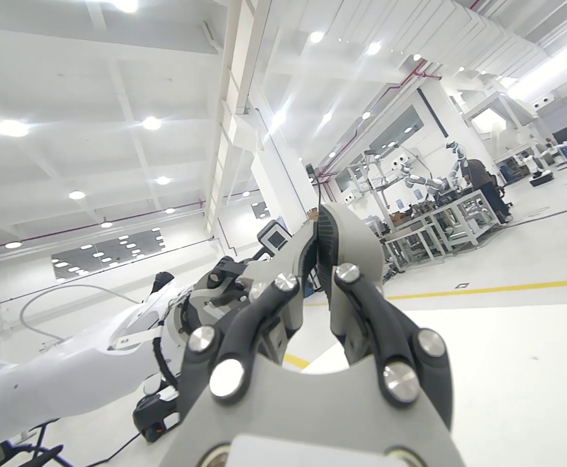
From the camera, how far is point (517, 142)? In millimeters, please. around 4320 millimeters
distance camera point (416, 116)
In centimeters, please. around 531.6 centimeters
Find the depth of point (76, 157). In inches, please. around 168.6 inches
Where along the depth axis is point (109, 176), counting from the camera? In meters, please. around 4.941 meters
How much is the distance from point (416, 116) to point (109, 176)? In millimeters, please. around 7085 millimeters
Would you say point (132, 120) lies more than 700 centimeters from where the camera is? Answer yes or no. no
